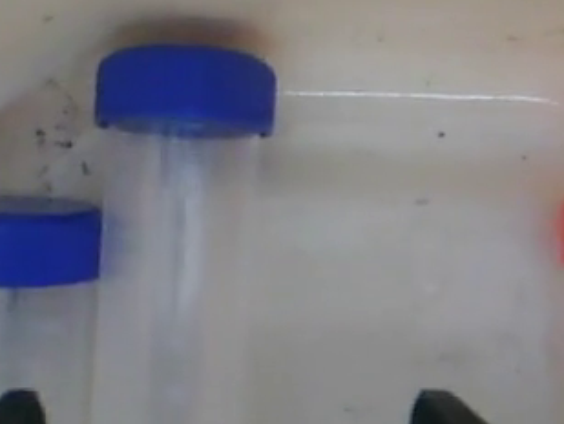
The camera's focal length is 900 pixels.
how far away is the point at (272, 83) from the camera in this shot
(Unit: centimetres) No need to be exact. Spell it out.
seventeen centimetres
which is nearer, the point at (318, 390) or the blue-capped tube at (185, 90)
the blue-capped tube at (185, 90)
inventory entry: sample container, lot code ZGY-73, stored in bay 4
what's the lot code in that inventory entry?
the lot code is ZGY-73.
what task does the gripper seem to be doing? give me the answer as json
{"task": "possibly reaching for or lining up with a clear tube", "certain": false}
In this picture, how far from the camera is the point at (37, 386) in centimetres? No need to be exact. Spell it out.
nineteen centimetres
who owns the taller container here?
can't tell from the photo
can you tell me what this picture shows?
two clear tubes with blue caps against a pale, speckled surface, with dark gripper tips at the bottom and a bit of something red at the right edge.
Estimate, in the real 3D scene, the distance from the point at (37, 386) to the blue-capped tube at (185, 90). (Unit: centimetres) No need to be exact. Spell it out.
eight centimetres
